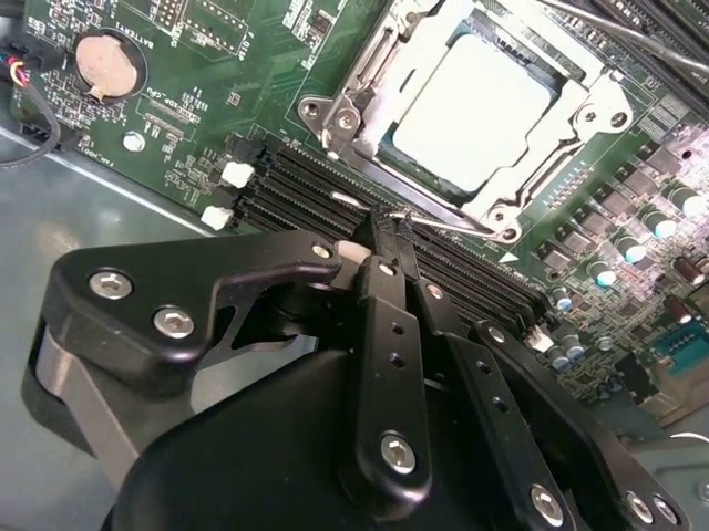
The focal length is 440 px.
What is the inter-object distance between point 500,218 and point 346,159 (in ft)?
0.213

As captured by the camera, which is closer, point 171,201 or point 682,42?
point 682,42

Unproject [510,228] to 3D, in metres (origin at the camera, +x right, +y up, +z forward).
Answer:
(0.065, 0.014, 0.180)

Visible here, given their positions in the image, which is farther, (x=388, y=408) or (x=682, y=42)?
(x=682, y=42)

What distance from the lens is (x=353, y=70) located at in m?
0.145

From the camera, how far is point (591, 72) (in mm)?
145

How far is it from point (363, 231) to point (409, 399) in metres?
0.086

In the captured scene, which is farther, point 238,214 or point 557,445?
point 238,214

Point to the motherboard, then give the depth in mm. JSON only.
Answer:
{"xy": [188, 122], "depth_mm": 162}

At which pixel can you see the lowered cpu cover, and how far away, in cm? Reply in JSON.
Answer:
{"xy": [377, 61], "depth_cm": 14.2}

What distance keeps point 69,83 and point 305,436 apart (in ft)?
0.519

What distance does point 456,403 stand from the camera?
0.283ft

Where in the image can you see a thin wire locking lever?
(454, 225)

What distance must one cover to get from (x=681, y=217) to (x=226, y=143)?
18.1cm

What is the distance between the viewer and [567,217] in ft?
0.581

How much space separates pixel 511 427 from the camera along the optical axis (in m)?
0.078

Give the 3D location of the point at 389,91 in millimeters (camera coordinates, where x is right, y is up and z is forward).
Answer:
(12, 57, 146)

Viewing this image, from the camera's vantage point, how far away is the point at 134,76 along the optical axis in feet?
0.485

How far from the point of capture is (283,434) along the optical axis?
0.214 ft

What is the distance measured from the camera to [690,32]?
13.8 centimetres
